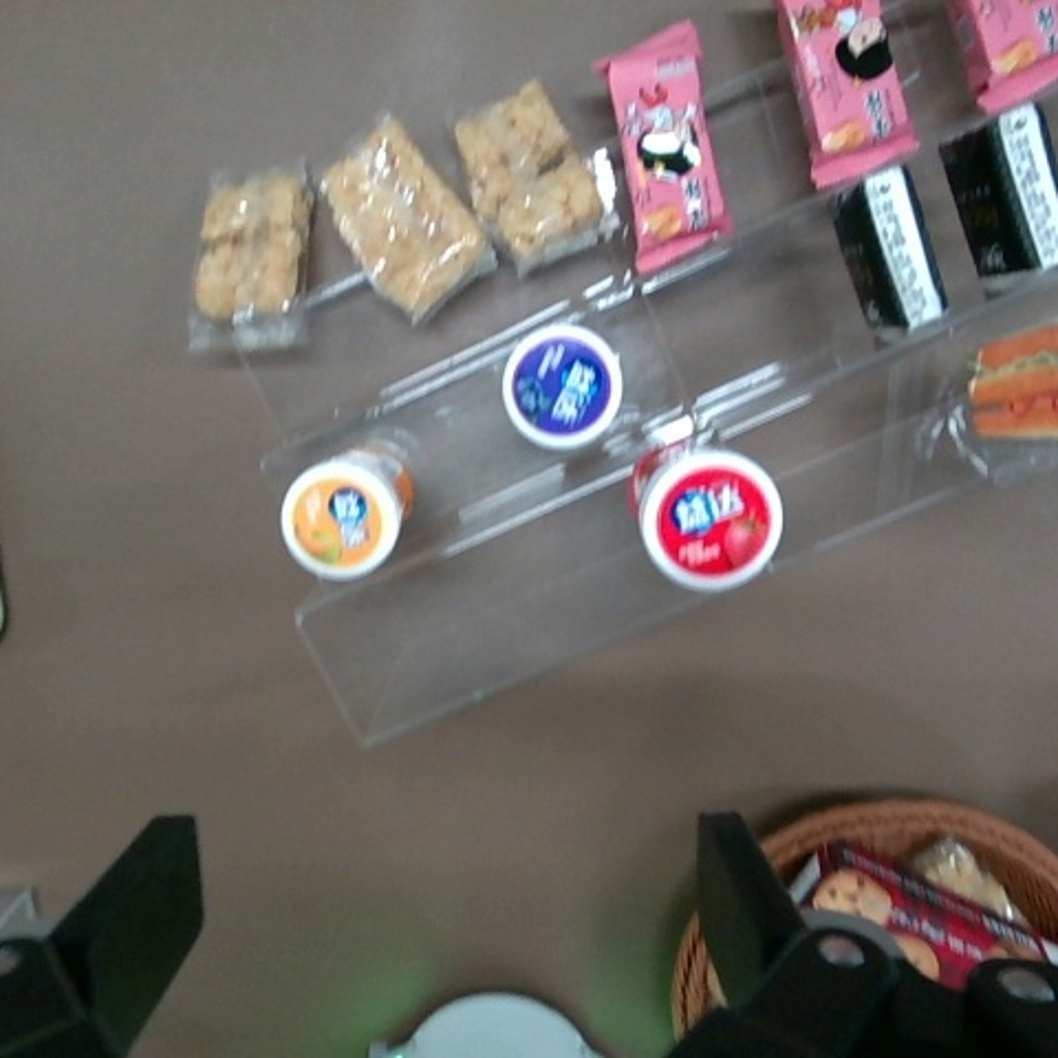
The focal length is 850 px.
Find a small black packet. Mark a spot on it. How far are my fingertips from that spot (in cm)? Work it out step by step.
Where the fingertips would meet: pixel (456, 822), depth: about 15.5 cm
Small black packet: pixel (880, 221), depth: about 39.2 cm
Forward = object depth - fingertip depth = 39.2 - 15.5 = 23.7 cm
Right of the fingertips: about 18.2 cm
Down from the fingertips: about -19.7 cm
Total distance = sqrt(forward^2 + right^2 + down^2) = sqrt(23.7^2 + 18.2^2 + (-19.7)^2) = 35.8 cm
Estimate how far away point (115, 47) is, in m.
0.522
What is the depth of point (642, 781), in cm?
60.4
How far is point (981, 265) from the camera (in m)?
0.431
